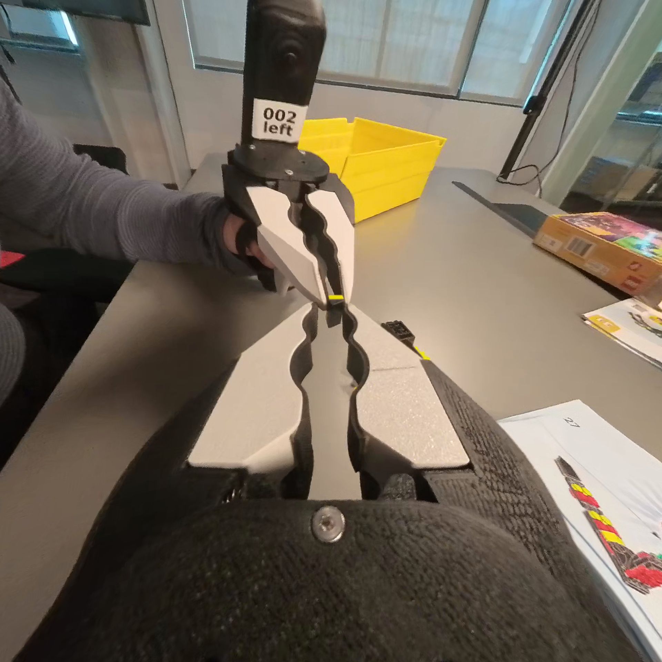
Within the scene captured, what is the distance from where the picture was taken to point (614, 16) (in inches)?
83.75

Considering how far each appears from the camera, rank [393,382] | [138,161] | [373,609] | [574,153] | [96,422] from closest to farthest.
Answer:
1. [373,609]
2. [393,382]
3. [96,422]
4. [138,161]
5. [574,153]

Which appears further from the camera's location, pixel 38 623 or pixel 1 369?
pixel 1 369

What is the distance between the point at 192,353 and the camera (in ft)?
0.748

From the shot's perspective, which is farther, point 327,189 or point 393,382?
point 327,189

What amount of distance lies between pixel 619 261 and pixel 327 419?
1.411 ft

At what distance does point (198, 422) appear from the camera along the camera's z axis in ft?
0.242

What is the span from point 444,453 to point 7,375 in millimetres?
350

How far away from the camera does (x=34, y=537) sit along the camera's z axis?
137 millimetres

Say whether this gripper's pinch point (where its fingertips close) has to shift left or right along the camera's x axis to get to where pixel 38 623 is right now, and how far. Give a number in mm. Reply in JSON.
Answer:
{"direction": "left", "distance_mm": 123}

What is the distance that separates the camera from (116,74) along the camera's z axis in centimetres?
190.1

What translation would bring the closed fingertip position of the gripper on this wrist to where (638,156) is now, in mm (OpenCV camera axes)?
(3405, -1915, 2920)

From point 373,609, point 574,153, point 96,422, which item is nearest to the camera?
point 373,609

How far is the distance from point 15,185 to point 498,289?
1.688 feet

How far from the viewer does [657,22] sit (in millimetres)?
2107

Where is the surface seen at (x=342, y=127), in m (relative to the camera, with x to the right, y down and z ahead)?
(0.024, -0.419, 0.571)

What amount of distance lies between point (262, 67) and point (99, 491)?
0.874 feet

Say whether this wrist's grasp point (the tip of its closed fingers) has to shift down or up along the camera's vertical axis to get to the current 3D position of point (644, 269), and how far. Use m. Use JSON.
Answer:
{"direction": "up", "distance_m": 0.061}

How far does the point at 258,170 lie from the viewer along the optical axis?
0.629 ft

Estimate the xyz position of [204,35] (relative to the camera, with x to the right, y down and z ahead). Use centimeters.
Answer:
(-93.1, -218.2, 205.3)

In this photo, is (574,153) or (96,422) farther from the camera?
(574,153)

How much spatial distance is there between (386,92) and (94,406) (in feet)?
10.265

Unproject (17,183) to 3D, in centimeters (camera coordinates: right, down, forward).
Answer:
(-29.1, -13.7, 25.8)

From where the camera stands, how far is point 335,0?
204.0 cm

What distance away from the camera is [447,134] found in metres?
2.683

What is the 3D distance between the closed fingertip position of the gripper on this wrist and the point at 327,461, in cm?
9.9

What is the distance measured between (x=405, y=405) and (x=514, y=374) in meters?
0.217
